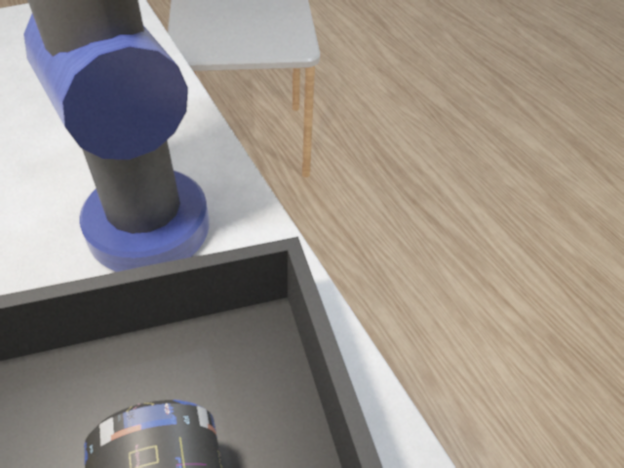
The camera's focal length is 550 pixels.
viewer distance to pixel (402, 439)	0.448 meters
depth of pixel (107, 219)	0.541 meters
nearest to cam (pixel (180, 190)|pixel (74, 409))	pixel (74, 409)
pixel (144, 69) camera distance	0.402 meters
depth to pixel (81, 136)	0.409 meters
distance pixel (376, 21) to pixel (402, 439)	2.507 meters
